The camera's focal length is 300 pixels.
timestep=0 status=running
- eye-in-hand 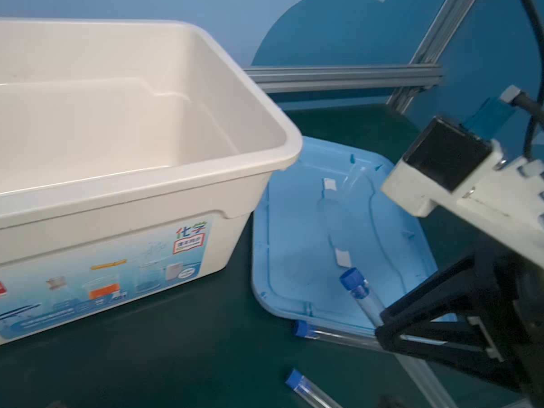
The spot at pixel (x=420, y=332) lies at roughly 22 centimeters from the camera.
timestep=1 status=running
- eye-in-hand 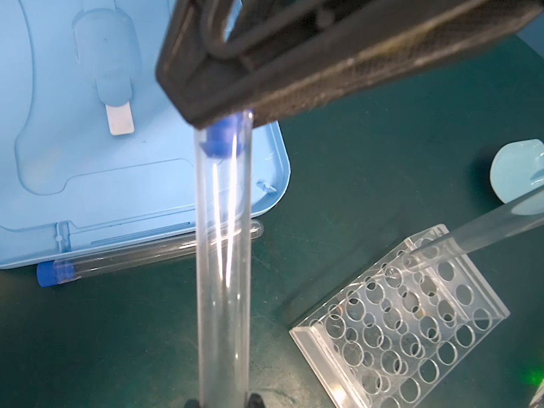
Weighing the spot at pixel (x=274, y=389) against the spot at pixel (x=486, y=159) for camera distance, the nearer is the spot at pixel (x=274, y=389).
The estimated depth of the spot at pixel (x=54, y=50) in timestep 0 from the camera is 27 centimeters.
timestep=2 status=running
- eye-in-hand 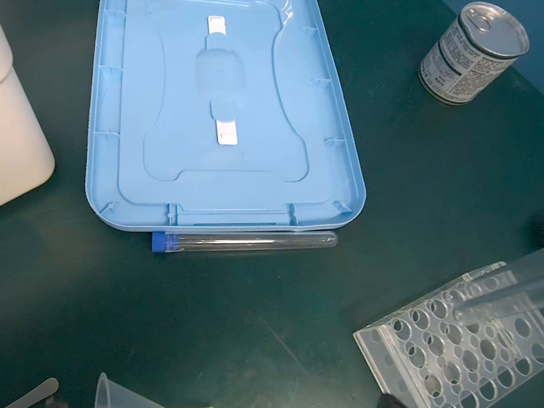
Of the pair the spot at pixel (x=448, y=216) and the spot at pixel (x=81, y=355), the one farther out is the spot at pixel (x=448, y=216).
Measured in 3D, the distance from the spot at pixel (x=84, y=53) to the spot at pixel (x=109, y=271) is 22 centimeters.
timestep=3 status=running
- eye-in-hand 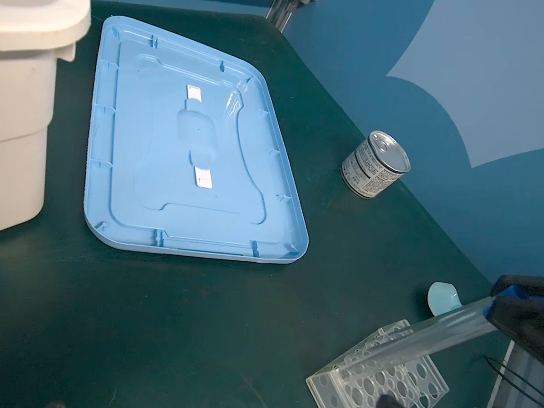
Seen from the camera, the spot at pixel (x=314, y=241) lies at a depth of 39 centimeters.
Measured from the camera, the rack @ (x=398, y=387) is 30 centimeters away.
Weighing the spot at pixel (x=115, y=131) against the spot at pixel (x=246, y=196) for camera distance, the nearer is the spot at pixel (x=115, y=131).
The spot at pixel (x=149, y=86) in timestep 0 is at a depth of 34 centimeters.
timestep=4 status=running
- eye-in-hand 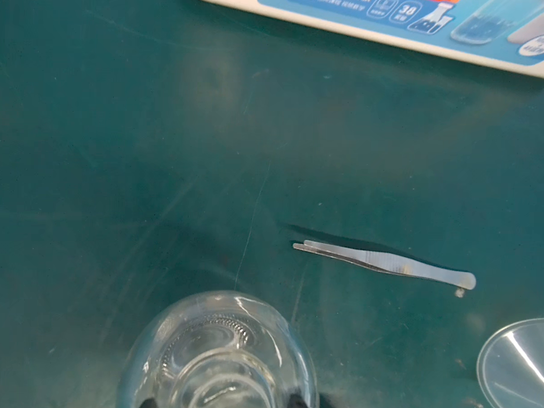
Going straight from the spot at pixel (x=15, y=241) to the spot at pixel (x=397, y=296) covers 21 centimeters.
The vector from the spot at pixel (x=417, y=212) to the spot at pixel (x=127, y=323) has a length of 18 centimeters.
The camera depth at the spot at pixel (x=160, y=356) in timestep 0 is 26 centimeters.
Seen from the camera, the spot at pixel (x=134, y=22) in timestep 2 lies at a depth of 32 centimeters.
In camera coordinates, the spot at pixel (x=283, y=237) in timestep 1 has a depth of 24 centimeters.
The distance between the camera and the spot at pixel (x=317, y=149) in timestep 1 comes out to 28 centimeters.
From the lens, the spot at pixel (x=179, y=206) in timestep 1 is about 22 centimeters away.
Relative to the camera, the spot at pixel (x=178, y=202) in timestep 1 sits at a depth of 22 centimeters.
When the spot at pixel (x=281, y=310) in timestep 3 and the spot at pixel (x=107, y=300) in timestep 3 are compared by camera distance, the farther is the spot at pixel (x=281, y=310) in timestep 3.
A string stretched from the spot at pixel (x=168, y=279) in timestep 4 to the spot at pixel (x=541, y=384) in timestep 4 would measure 23 centimeters.
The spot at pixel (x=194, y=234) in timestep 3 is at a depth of 30 centimeters.
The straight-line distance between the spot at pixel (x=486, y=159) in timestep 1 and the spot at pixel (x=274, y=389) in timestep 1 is 28 centimeters.
